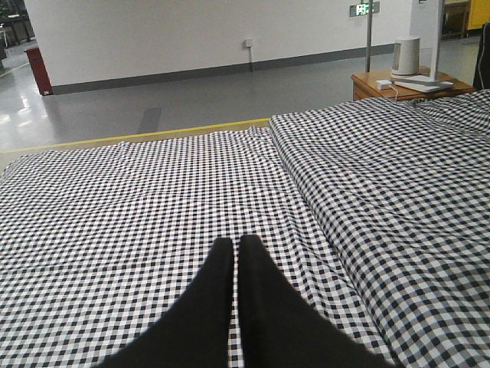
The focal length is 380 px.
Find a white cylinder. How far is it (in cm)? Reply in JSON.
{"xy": [407, 46], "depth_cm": 179.6}
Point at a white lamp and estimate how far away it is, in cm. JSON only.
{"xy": [423, 83], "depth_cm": 170.9}
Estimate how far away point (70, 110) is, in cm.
387.8
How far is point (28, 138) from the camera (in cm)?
326.2
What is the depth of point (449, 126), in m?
1.106
